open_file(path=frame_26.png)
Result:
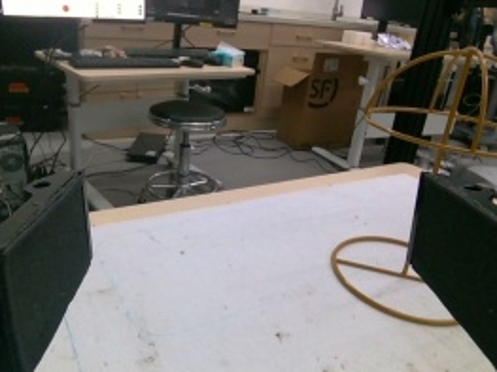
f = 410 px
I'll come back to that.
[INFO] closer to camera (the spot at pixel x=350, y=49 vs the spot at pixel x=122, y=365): spot at pixel x=122, y=365
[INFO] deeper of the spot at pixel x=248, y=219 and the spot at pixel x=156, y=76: spot at pixel x=156, y=76
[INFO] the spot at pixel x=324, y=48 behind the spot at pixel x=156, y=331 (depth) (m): 2.72
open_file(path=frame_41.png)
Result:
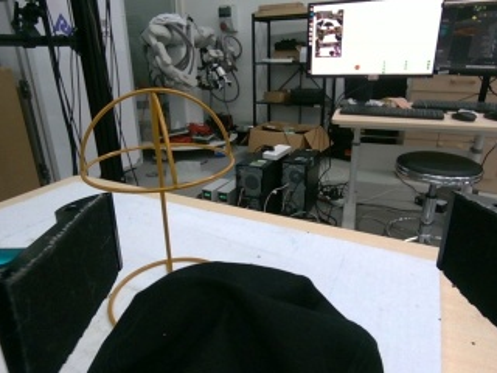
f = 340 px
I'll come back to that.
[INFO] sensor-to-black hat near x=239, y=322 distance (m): 0.19
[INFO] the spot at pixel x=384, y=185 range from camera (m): 2.49
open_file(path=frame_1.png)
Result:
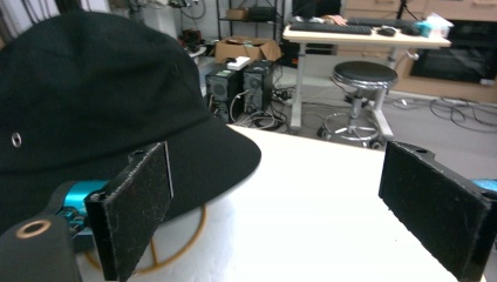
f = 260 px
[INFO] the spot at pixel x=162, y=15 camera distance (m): 2.81
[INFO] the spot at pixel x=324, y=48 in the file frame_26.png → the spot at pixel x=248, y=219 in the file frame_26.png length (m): 2.79
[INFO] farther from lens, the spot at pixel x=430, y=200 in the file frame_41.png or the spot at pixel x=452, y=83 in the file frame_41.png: spot at pixel x=452, y=83 in the file frame_41.png
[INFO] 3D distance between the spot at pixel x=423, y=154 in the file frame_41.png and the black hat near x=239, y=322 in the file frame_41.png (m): 1.53
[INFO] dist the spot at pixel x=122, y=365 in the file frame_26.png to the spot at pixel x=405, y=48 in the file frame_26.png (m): 2.79
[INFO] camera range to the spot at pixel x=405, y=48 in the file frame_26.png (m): 2.68
